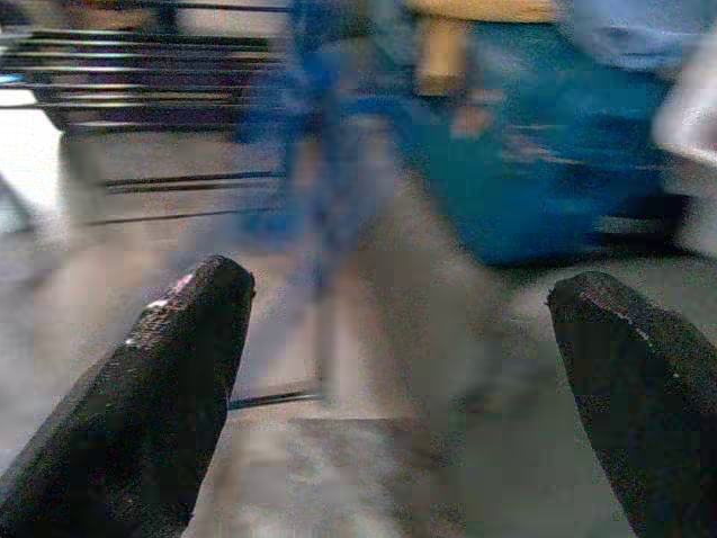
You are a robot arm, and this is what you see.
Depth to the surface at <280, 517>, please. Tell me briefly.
Approximately 73.4 cm.
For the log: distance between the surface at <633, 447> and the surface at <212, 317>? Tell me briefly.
~7.3 cm
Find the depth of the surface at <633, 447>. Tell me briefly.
Roughly 7.4 cm from the viewpoint.
